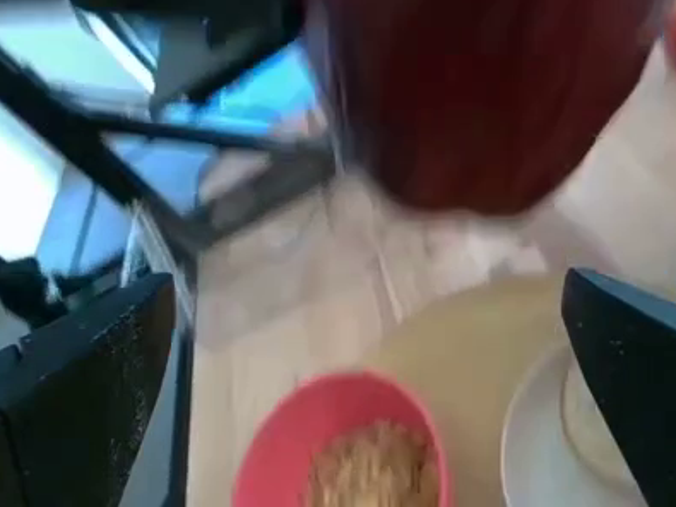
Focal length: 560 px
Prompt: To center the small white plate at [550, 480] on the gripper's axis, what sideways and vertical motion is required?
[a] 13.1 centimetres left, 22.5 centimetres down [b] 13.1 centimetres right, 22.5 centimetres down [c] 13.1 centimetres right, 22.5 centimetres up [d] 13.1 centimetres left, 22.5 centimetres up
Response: b

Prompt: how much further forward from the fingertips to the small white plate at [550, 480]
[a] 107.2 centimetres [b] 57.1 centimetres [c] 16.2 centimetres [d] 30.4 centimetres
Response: c

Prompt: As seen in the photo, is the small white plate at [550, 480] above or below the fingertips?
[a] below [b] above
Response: a

